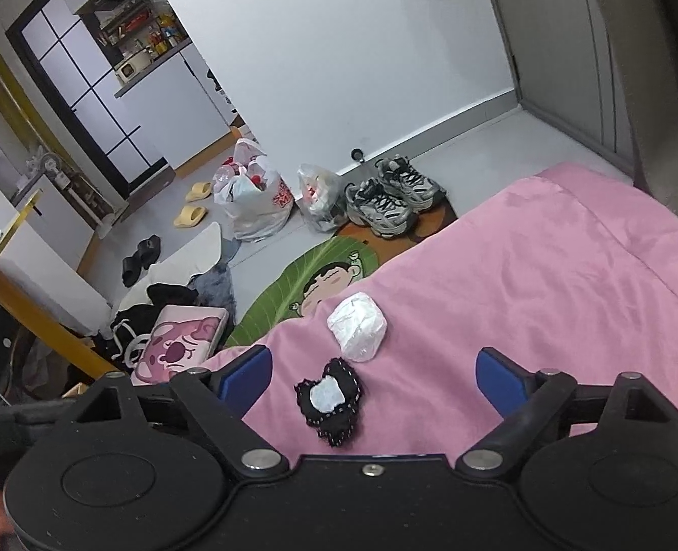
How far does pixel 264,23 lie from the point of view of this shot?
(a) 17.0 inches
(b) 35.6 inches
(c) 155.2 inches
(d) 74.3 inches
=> b
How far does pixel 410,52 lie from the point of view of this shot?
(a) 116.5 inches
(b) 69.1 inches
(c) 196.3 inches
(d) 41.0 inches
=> d
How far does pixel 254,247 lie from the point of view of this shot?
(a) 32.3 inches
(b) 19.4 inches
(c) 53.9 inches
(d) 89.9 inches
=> c
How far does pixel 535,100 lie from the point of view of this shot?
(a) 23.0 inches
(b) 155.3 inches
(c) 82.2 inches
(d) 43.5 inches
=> d
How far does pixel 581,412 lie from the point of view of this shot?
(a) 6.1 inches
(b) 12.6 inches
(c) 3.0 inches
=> c
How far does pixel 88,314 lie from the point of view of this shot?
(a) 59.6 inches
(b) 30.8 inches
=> a
